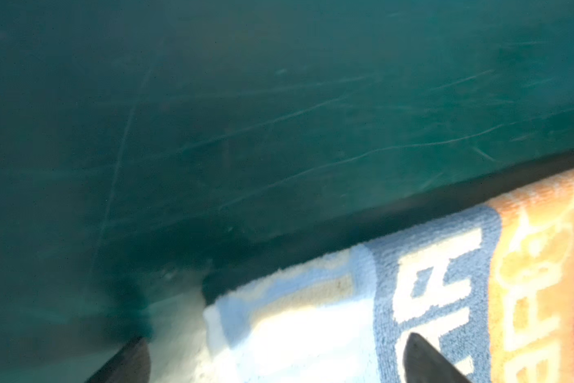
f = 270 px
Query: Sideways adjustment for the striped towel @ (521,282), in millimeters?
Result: right by 122
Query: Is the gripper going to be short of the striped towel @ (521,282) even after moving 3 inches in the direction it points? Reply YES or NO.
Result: NO
